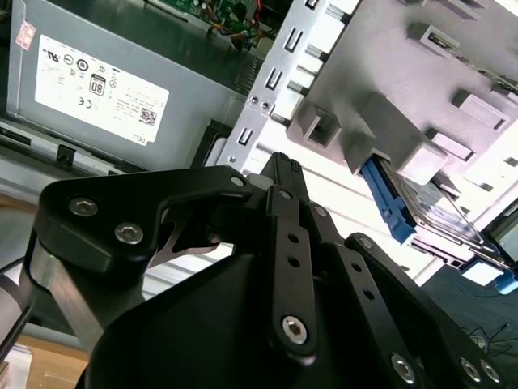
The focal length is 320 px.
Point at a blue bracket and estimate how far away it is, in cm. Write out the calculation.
Pixel: (391, 206)
Edges: (377, 206), (396, 196)
Span in pixels = sqrt((396 - 377)^2 + (206 - 196)^2) = 21 px
Actual span ≈ 1.8 cm
Depth = focal length * actual span / span in pixels = 320 * 1.8 / 21 = 27.4 cm
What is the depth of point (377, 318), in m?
0.075
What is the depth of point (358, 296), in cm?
8.1
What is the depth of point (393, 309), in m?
0.100
